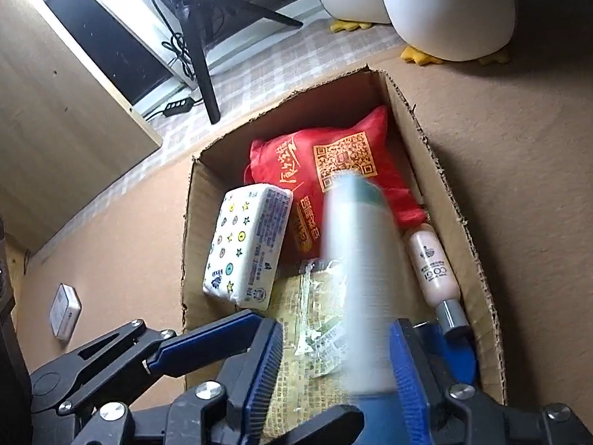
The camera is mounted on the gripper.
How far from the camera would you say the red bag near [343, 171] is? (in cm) The distance between the lens and the red bag near [343, 171] is 20.5 centimeters.
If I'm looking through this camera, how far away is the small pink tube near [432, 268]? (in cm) The camera is separated from the small pink tube near [432, 268] by 17.3 centimeters.
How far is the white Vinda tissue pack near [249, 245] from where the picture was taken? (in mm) From where the picture was taken, the white Vinda tissue pack near [249, 245] is about 194 millimeters away.
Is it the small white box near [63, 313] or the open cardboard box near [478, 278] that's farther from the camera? In terms of distance to the camera, between the small white box near [63, 313] and the open cardboard box near [478, 278] the larger belongs to the small white box.
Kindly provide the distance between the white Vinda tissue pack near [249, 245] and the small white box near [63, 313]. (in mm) Straight-line distance, the white Vinda tissue pack near [249, 245] to the small white box near [63, 313]: 403 millimeters.
